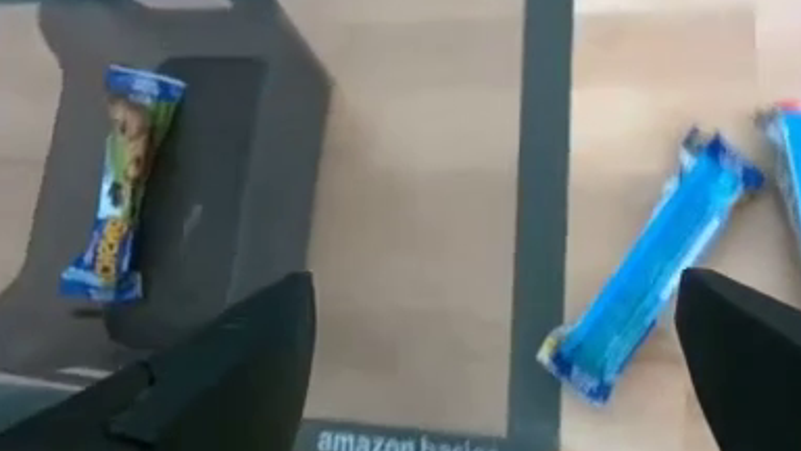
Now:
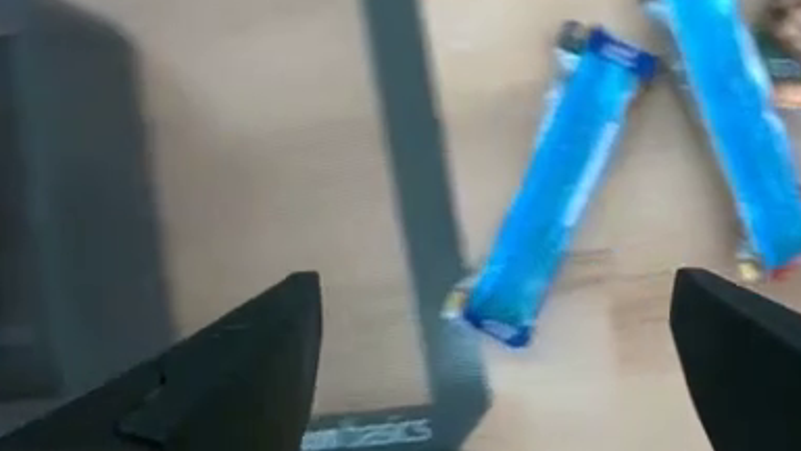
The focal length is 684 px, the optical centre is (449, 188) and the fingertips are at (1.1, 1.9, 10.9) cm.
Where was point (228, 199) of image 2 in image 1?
[375, 218]
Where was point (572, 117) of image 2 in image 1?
[683, 205]
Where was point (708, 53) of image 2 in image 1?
out of view
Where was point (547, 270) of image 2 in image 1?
[635, 334]
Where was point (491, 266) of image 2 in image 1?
[587, 317]
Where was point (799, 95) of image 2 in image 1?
out of view
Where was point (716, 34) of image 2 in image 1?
out of view
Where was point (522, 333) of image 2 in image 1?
[602, 387]
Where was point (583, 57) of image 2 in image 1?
[700, 160]
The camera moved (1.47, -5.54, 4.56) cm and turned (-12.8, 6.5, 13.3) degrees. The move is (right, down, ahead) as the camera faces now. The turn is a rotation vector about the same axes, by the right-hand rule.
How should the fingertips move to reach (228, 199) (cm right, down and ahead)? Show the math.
In image 1: (375, 218)
Lens distortion: small
With the camera's turn undone = (375, 218) rotated by (12.8, -6.5, -13.3) degrees = (285, 90)
Shift in y = 90 - 199 = -109 px
Pixels from centre = 90 - 188 = -98 px
Depth = (focal length * move down - pixels from centre * move ahead) / shift = (684 * (-5.54) - (-98) * 4.56) / (-109) = (-3789.36 - (-446.88)) / (-109) = -3342.48 / (-109) = 30.7 cm
Right of the camera = (x - centre x) * depth / focal length = (228 - 449) * 30.7 / 684 = -9.9 cm
Down from the camera = (y - centre y) * depth / focal length = (199 - 188) * 30.7 / 684 = 0.5 cm
From the fingertips = (right, down, depth) - fingertips = (-9.9, 0.5, 30.7) - (1.1, 1.9, 10.9) = (-11.0, -1.4, 19.8) cm
Between the fingers? no
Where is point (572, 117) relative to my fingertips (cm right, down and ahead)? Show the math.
In image 1: (683, 205)
Lens distortion: small
With the camera's turn undone = (683, 205) rotated by (12.8, -6.5, -13.3) degrees = (585, 8)
Shift in y = 8 - 117 = -109 px
Pixels from centre = 8 - 188 = -180 px
Depth = (focal length * move down - pixels from centre * move ahead) / shift = (684 * (-5.54) - (-180) * 4.56) / (-109) = (-3789.36 - (-820.8)) / (-109) = -2968.56 / (-109) = 27.2 cm
Right of the camera = (x - centre x) * depth / focal length = (572 - 449) * 27.2 / 684 = 4.9 cm
Down from the camera = (y - centre y) * depth / focal length = (117 - 188) * 27.2 / 684 = -2.8 cm
From the fingertips = (right, down, depth) - fingertips = (4.9, -2.8, 27.2) - (1.1, 1.9, 10.9) = (3.8, -4.7, 16.3) cm
Between the fingers? no
